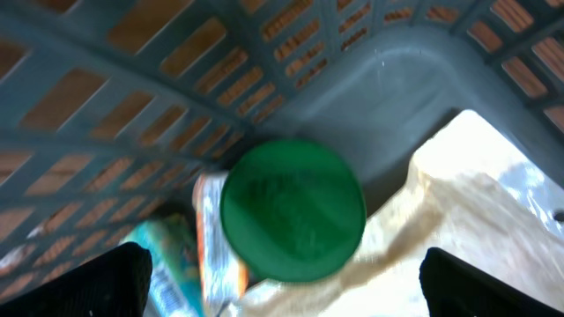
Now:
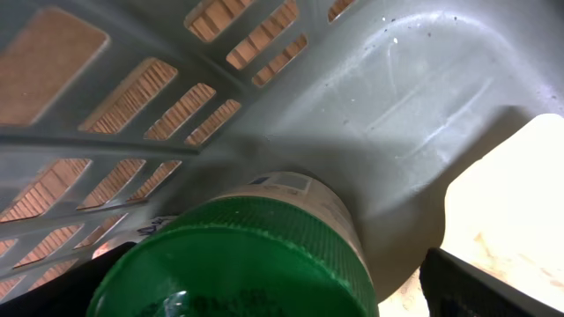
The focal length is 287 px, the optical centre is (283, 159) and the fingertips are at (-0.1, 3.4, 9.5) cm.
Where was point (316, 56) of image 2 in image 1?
[332, 72]
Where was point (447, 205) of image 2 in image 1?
[410, 167]
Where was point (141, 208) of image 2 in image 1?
[212, 165]
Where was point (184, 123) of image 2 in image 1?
[255, 106]
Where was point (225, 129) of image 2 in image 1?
[273, 114]
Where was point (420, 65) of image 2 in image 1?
[399, 80]
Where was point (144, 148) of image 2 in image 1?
[233, 119]
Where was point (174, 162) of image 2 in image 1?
[240, 133]
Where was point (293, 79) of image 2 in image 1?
[316, 86]
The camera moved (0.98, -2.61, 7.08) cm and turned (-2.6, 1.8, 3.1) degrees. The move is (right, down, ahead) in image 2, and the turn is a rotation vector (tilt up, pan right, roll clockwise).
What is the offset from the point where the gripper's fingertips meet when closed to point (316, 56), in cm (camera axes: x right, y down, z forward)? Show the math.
Match in image 1: (332, 72)
Lens distortion: small
With the camera's turn undone = (332, 72) rotated by (2.6, -1.8, -3.1) degrees = (318, 56)
Disparity in x = 318 − 316 = 2 px, too small to triangulate
Depth ≈ 12.1 cm
Right of the camera = (x − centre x) × depth ÷ focal length = (316 − 283) × 12.1 ÷ 287 = 1.4 cm
Down from the camera = (y − centre y) × depth ÷ focal length = (56 − 159) × 12.1 ÷ 287 = -4.3 cm
Offset = (right, down, depth) − fingertips = (1.4, -4.3, 12.1) − (-0.1, 3.4, 9.5) = (1.5, -7.7, 2.6) cm
Between the fingers? no
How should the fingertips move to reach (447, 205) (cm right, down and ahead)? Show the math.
Match in image 1: (410, 167)
Lens distortion: small
With the camera's turn undone = (410, 167) rotated by (2.6, -1.8, -3.1) degrees = (399, 147)
Disparity in y = 147 − 205 = -58 px
Pixels from centre = 147 − 159 = -12 px
Depth = (focal length × move down − pixels from centre × move ahead) ÷ disparity = (287 × (-2.61) − (-12) × 7.08) ÷ (-58) = (-749.07 − (-84.96)) ÷ (-58) = -664.11 ÷ (-58) = 11.5 cm
Right of the camera = (x − centre x) × depth ÷ focal length = (447 − 283) × 11.5 ÷ 287 = 6.6 cm
Down from the camera = (y − centre y) × depth ÷ focal length = (205 − 159) × 11.5 ÷ 287 = 1.8 cm
Offset = (right, down, depth) − fingertips = (6.6, 1.8, 11.5) − (-0.1, 3.4, 9.5) = (6.7, -1.6, 2.0) cm
Between the fingers? no
